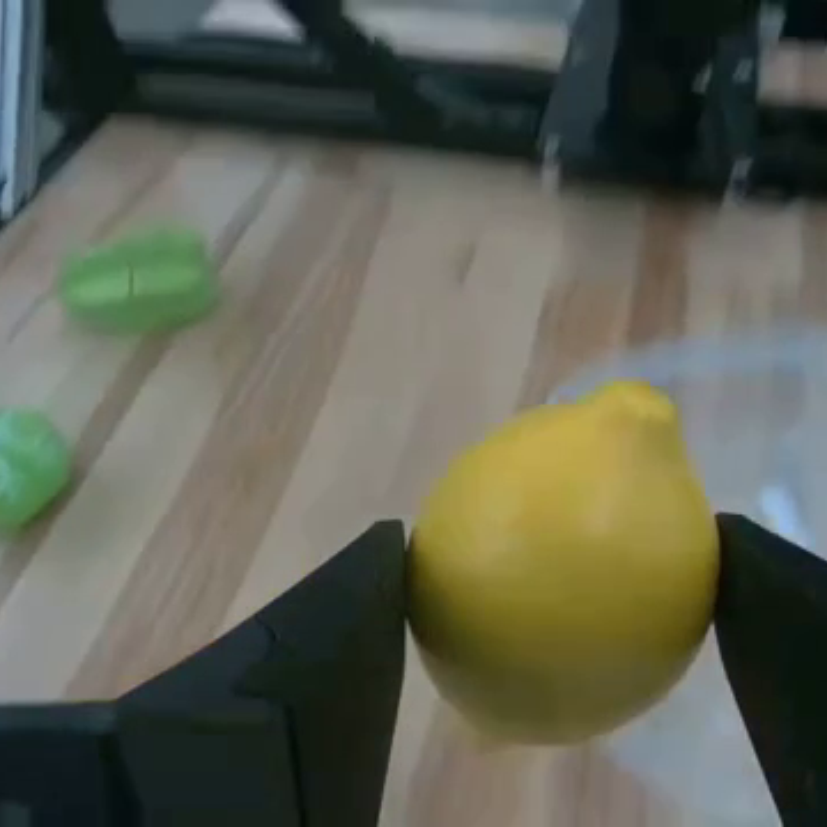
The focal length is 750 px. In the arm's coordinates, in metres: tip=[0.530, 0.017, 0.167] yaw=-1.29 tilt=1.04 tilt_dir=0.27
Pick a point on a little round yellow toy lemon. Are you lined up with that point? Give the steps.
Little round yellow toy lemon: at (563, 561)
Going straight down, the gripper lands at: (561, 544)
Error right in the picture ≈ -0.001 m
Error up in the picture ≈ -0.011 m
Picture right, in the arm's axes = (cos(yaw), sin(yaw)) = (cos(-1.29), sin(-1.29)) = (0.277, -0.961)
Picture up, in the arm's axes = (-sin(yaw), cos(yaw)) = (0.961, 0.277)
Move = error right × picture right + error up × picture up = -0.001 × (0.277, -0.961) + (-0.011) × (0.961, 0.277) = (-0.011, -0.002) m
Goal = tip + move = (0.530, 0.017) + (-0.011, -0.002) = (0.519, 0.015) m
Length of the move = √((-0.011)² + (-0.002)²) = 0.011 m
Lined up (within 0.02 m)? 0.011 < 0.02, so yes
